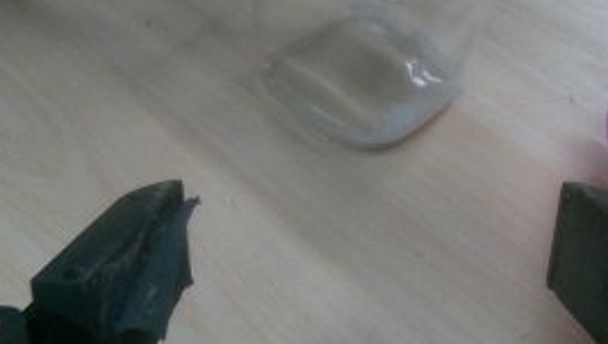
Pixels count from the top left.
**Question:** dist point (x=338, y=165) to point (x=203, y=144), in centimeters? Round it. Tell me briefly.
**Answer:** Point (x=338, y=165) and point (x=203, y=144) are 5 cm apart.

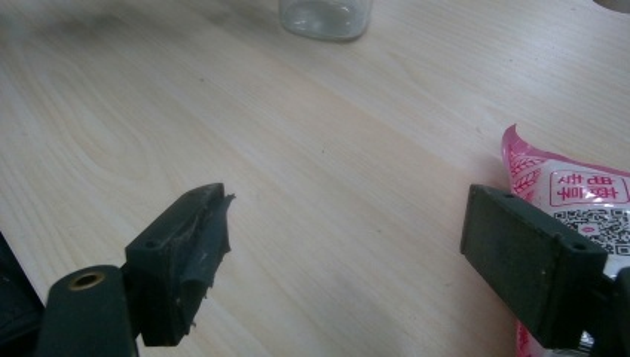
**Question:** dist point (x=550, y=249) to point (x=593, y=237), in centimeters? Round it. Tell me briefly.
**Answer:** Point (x=550, y=249) and point (x=593, y=237) are 7 cm apart.

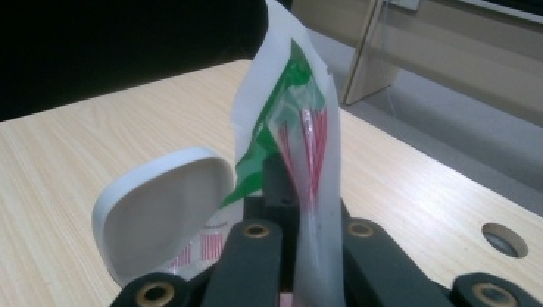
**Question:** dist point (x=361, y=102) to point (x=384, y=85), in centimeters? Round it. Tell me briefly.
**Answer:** Point (x=361, y=102) and point (x=384, y=85) are 26 cm apart.

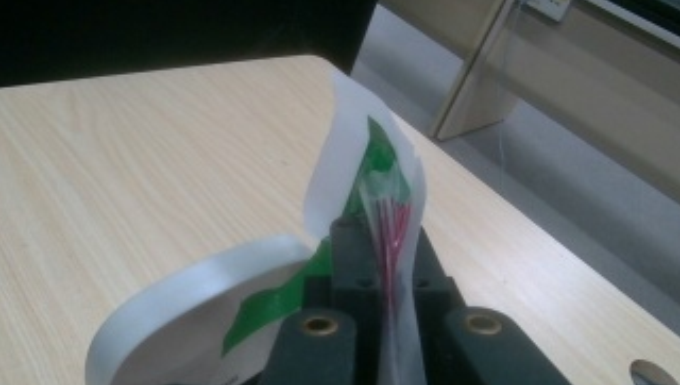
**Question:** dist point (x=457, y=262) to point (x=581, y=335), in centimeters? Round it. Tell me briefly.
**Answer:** Point (x=457, y=262) and point (x=581, y=335) are 12 cm apart.

